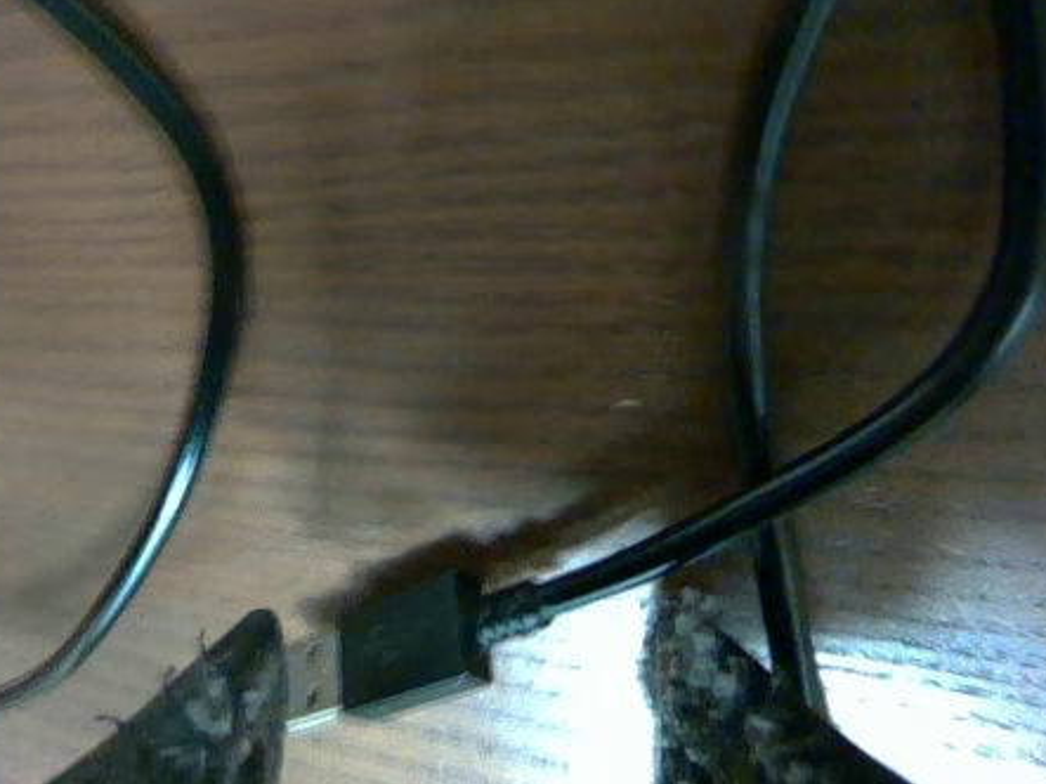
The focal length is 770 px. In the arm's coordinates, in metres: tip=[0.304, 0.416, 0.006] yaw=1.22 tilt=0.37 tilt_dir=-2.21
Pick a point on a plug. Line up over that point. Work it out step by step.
Plug: at (397, 660)
Spot straight below the gripper: (454, 685)
Gap right in the picture ~ -0.009 m
Gap up in the picture ~ 0.000 m
Picture right, in the arm's axes = (cos(yaw), sin(yaw)) = (cos(1.22), sin(1.22)) = (0.344, 0.939)
Picture up, in the arm's axes = (-sin(yaw), cos(yaw)) = (-0.939, 0.344)
Move = gap right * picture right + gap up * picture up = -0.009 * (0.344, 0.939) + 0.000 * (-0.939, 0.344) = (-0.003, -0.008) m
Target = tip + move = (0.304, 0.416) + (-0.003, -0.008) = (0.301, 0.408) m
Length of the move = sqrt((-0.003)**2 + (-0.008)**2) = 0.009 m
Lined up before the move (within 0.02 m)? 0.009 < 0.02, so yes
